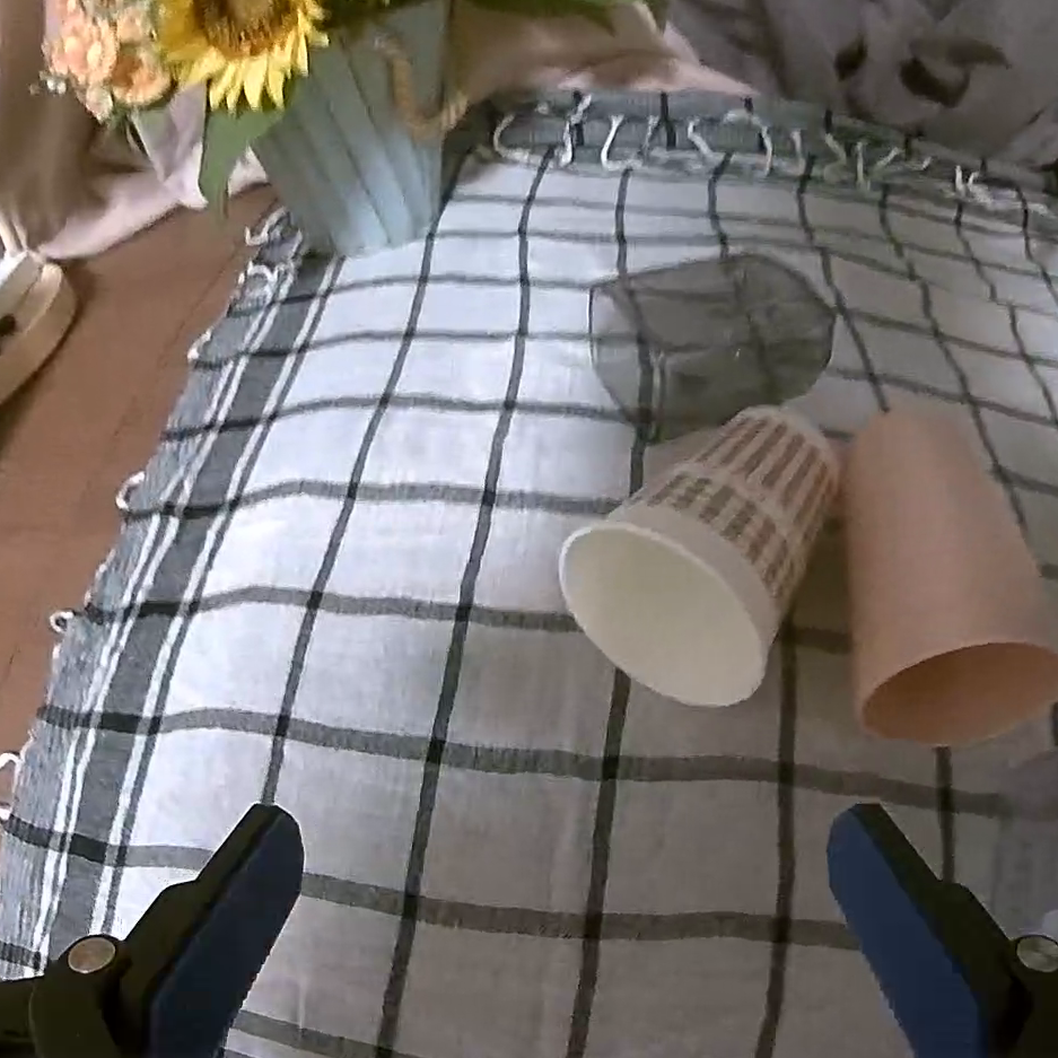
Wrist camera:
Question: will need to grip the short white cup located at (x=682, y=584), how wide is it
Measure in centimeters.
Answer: 5.7 centimeters

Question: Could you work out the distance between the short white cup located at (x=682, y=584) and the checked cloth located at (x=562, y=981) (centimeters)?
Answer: 12.6 centimeters

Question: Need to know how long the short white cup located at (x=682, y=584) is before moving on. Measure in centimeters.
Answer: 10.0 centimeters

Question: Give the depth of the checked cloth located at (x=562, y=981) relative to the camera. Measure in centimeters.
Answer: 19.4 centimeters

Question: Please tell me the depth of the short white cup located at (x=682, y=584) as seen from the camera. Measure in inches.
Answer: 7.6 inches

